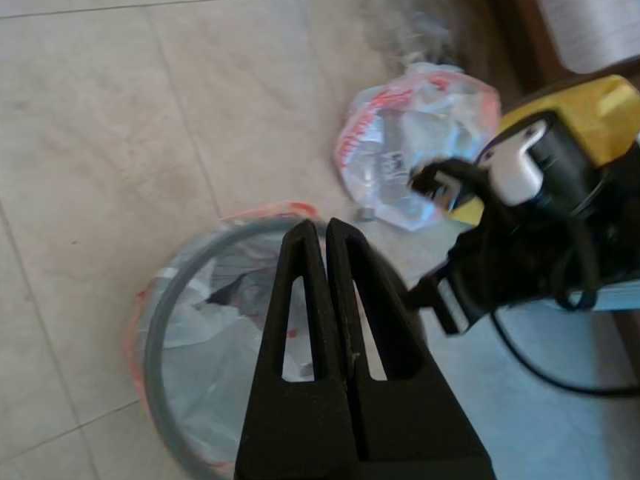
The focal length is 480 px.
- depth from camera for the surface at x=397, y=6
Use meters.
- That's 0.946 m.
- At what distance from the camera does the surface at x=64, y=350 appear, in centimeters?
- About 64.6 cm from the camera.
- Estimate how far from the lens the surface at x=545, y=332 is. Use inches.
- Somewhere near 43.9 in.
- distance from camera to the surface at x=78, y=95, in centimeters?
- Approximately 72.9 cm.
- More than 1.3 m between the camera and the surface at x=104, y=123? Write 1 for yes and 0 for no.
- 0
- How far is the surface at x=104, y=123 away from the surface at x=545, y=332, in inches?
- That's roughly 39.6 in.
